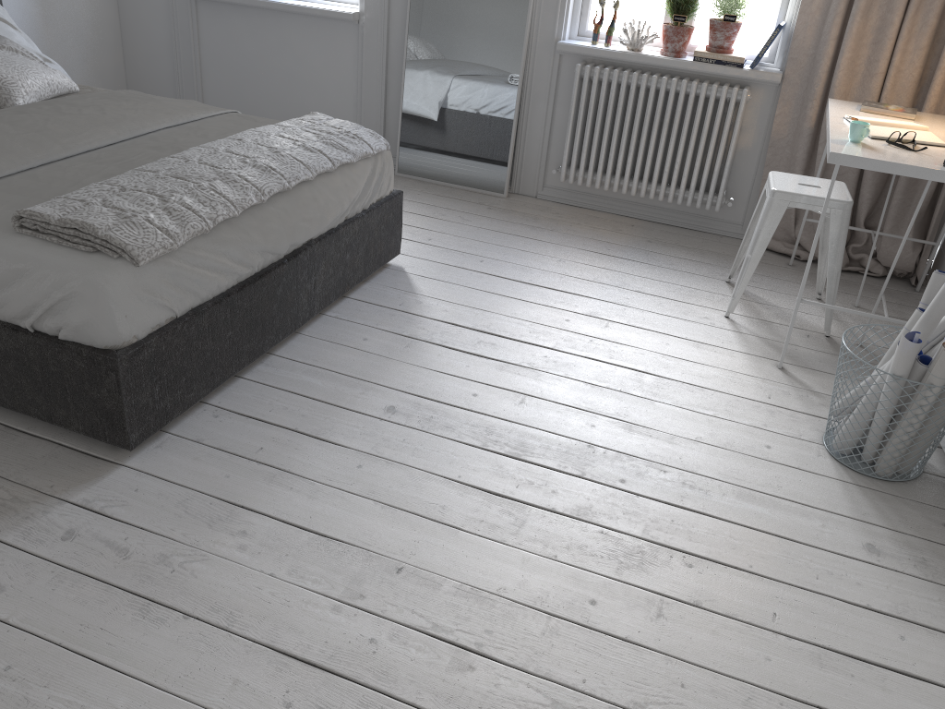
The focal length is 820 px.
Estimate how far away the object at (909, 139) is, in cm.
279.7
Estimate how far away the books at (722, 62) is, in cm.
390.8
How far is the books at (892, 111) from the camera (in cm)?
335.3
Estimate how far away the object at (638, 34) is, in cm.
398.2
